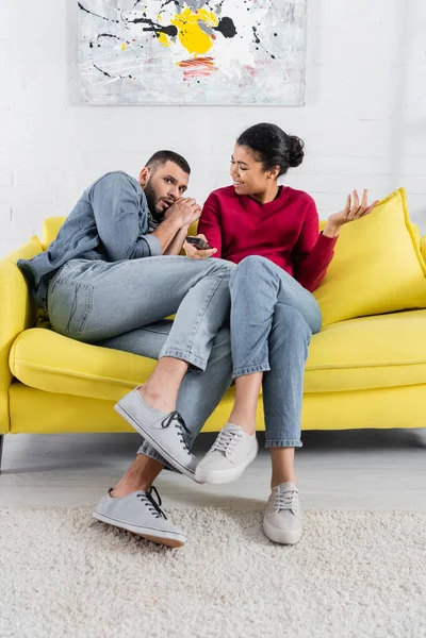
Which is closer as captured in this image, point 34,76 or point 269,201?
point 269,201

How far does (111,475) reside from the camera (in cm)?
192

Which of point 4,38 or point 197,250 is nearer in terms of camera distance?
point 197,250

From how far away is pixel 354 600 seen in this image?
4.12 ft

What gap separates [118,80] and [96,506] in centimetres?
205

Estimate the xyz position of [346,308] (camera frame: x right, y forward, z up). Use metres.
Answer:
(0.45, 2.19, 0.03)

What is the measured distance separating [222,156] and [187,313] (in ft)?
5.09

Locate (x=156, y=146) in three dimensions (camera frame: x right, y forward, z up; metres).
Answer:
(-0.26, 3.01, 0.80)

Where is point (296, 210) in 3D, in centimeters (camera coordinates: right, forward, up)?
(29, 223, 37)

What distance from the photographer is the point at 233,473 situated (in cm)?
151

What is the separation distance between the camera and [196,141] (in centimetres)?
300

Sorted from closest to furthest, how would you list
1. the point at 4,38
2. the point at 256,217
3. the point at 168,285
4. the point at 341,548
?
1. the point at 341,548
2. the point at 168,285
3. the point at 256,217
4. the point at 4,38

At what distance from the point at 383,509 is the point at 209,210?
45.1 inches

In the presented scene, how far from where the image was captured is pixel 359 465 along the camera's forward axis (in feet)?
6.61

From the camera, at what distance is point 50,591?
1278 millimetres

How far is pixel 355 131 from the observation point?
3.01m

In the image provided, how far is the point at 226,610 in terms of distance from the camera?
1223 millimetres

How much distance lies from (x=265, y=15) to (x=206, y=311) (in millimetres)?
1818

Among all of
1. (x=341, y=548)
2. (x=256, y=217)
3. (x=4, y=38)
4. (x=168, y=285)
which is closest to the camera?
(x=341, y=548)

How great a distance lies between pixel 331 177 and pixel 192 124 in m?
0.69

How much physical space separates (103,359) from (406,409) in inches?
35.5

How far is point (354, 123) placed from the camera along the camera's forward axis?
9.87ft
